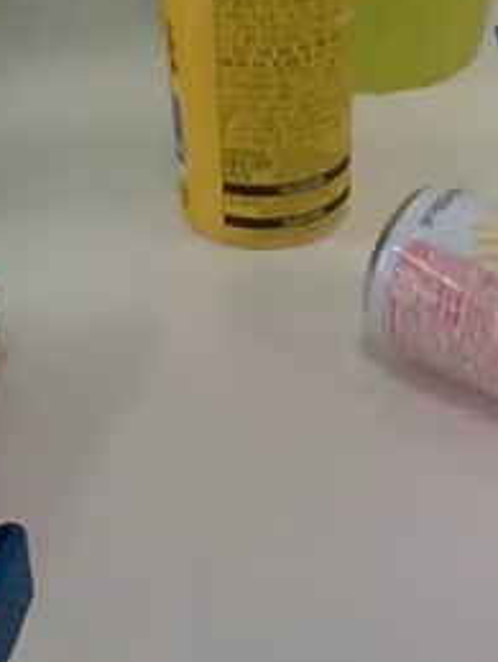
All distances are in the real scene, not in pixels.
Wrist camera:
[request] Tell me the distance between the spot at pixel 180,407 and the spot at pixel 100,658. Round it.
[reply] roughly 0.08 m
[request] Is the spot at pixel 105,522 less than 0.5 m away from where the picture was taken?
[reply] yes
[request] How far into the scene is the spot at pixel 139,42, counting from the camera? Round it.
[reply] roughly 0.51 m
